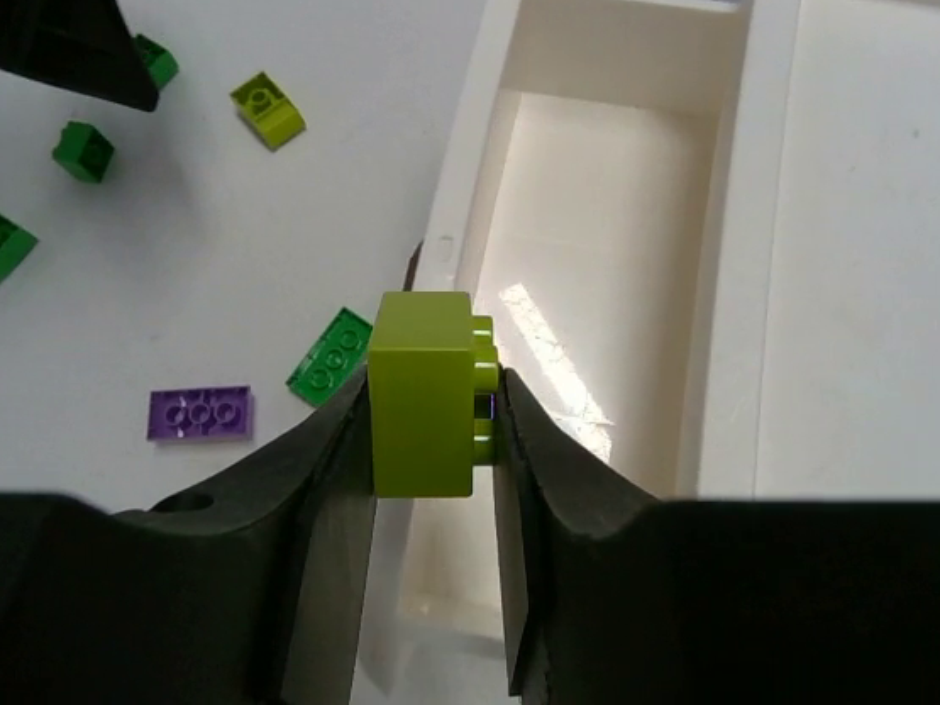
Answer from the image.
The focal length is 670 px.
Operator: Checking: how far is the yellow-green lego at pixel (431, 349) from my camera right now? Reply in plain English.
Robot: That's 4.8 in.
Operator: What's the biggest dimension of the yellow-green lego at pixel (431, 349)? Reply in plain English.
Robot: Approximately 1.7 in.
